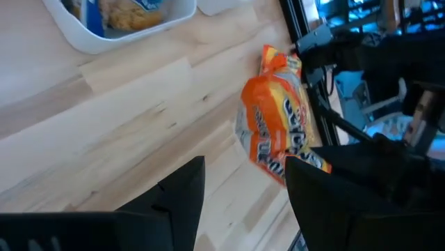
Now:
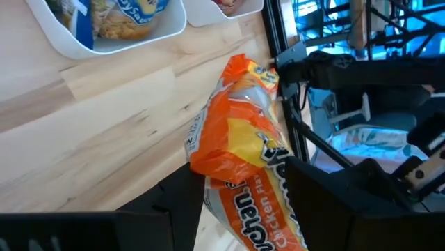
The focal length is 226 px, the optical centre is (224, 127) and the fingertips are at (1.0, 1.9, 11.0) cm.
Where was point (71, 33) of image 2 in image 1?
[82, 23]
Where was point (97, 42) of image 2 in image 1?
[109, 32]
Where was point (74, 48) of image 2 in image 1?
[88, 40]
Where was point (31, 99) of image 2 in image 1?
[52, 94]
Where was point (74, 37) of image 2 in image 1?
[85, 28]
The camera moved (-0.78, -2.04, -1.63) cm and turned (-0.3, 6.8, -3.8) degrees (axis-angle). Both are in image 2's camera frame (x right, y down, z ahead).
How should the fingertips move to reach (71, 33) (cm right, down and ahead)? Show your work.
In image 1: (82, 23)
Lens distortion: small
Corrected for the turn = (82, 23) rotated by (0.3, -6.8, 3.8) degrees = (49, 2)
Disparity in y = 2 - 33 = -31 px
Pixels from centre = 2 - 127 = -125 px
Depth = (focal length · move down - pixels from centre · move ahead) / disparity = (226 · (-2.04) - (-125) · (-1.63)) / (-31) = (-461.04 - 203.75) / (-31) = -664.79 / (-31) = 21.4 cm
Right of the camera ≈ -14.6 cm
Down from the camera ≈ -9.1 cm
Offset = (right, down, depth) - fingertips = (-14.6, -9.1, 21.4) - (1.0, 1.9, 11.0) = (-15.6, -11.0, 10.4) cm
Between the fingers? no
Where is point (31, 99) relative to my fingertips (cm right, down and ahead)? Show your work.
In image 1: (52, 94)
Lens distortion: small
Corrected for the turn = (52, 94) rotated by (0.3, -6.8, 3.8) degrees = (8, 76)
Disparity in x = 8 - 31 = -23 px
Pixels from centre = 8 - 224 = -216 px
Depth = (focal length · move right - pixels from centre · move ahead) / disparity = (226 · (-0.78) - (-216) · (-1.63)) / (-23) = (-176.28 - 352.08) / (-23) = -528.36 / (-23) = 23.0 cm
Right of the camera ≈ -19.9 cm
Down from the camera ≈ -3.0 cm
Offset = (right, down, depth) - fingertips = (-19.9, -3.0, 23.0) - (1.0, 1.9, 11.0) = (-20.9, -4.9, 12.0) cm
Between the fingers? no
